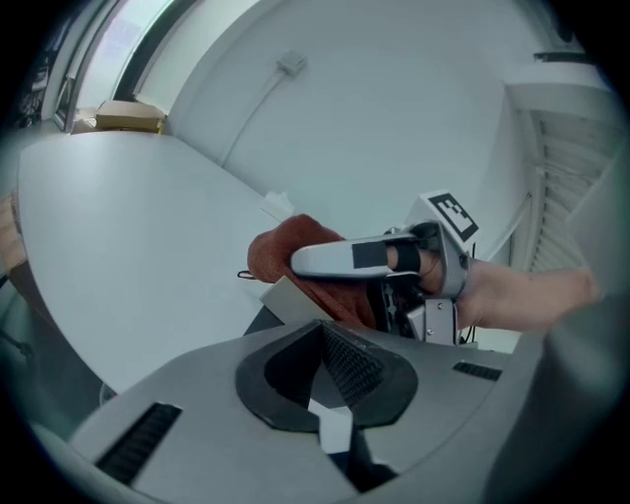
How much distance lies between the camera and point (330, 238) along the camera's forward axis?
0.457ft

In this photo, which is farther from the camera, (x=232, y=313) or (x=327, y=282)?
(x=232, y=313)

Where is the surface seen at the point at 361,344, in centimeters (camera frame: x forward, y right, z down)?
(7.3, 2.5, 5.2)

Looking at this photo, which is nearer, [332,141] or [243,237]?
[243,237]

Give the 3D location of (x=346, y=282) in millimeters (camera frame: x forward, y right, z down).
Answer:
(115, 24, 25)

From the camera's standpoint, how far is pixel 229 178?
45.4 centimetres

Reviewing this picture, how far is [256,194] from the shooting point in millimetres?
503

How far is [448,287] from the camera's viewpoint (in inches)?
3.71

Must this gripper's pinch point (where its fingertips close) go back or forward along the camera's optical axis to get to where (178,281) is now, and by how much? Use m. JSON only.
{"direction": "forward", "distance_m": 0.038}

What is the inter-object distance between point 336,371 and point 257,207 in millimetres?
456

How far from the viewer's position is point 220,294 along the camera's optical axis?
18.0 cm

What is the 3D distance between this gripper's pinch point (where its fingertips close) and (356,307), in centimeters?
2.8

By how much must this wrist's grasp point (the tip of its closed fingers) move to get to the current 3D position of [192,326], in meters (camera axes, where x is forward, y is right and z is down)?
(0.017, -0.147, 0.032)

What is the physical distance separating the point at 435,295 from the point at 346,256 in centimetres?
8.5

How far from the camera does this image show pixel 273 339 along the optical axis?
0.254ft

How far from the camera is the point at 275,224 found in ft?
1.393

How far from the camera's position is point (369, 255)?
0.345 feet

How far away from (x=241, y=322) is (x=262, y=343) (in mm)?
129

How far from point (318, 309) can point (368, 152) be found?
0.634 metres

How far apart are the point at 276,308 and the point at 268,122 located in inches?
25.28

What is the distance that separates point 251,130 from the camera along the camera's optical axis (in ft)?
1.486

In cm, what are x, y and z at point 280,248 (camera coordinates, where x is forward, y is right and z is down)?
(12.0, -3.0, -0.1)

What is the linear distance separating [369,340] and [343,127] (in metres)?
0.653

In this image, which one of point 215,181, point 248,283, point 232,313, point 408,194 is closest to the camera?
point 232,313

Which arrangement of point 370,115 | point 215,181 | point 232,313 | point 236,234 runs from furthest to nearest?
1. point 370,115
2. point 215,181
3. point 236,234
4. point 232,313

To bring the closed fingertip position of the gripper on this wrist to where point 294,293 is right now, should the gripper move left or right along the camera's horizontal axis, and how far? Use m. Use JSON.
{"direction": "left", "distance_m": 0.023}

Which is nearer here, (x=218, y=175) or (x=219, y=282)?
(x=219, y=282)
